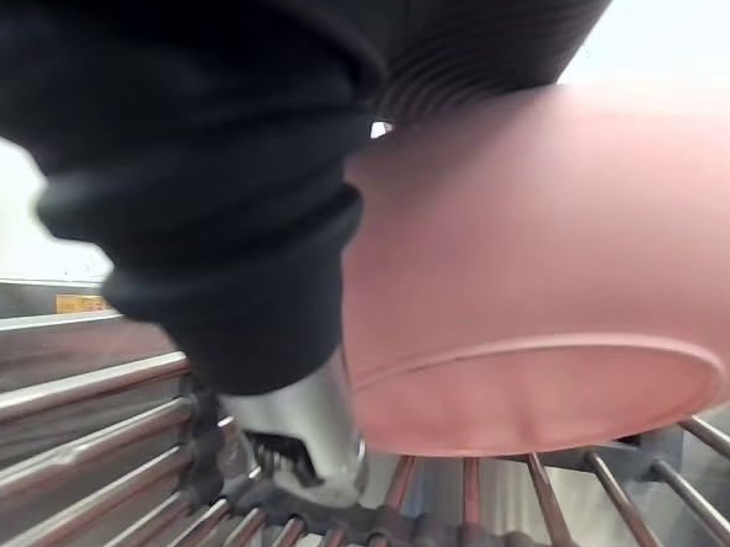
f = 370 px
Which one is farther, camera-wise: the spot at pixel (190, 121) or the spot at pixel (463, 107)?
Answer: the spot at pixel (463, 107)
Which one is farther, camera-wise: the spot at pixel (401, 173) or the spot at pixel (92, 81)?
Answer: the spot at pixel (401, 173)
Camera distance of the wide pink plastic cup located at (542, 276)?
Answer: about 7.8cm
Tell me how far into the scene the spot at pixel (677, 227) sits, measured from the camera.
Answer: about 7.6cm
the depth at the spot at pixel (381, 237)?
Answer: about 8.0cm
